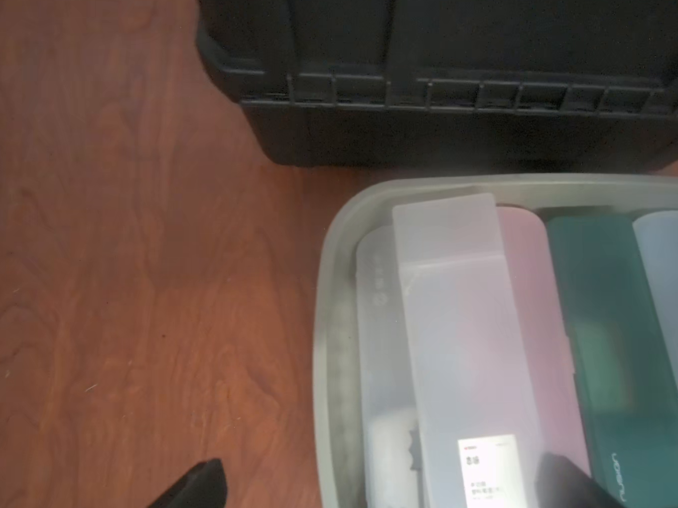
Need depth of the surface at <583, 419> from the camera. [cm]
20.7
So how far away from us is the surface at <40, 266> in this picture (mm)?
306
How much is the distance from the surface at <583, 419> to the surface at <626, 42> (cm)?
22.4
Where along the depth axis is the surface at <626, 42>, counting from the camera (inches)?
7.1
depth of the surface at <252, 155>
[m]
0.329
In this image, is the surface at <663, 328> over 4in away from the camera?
yes
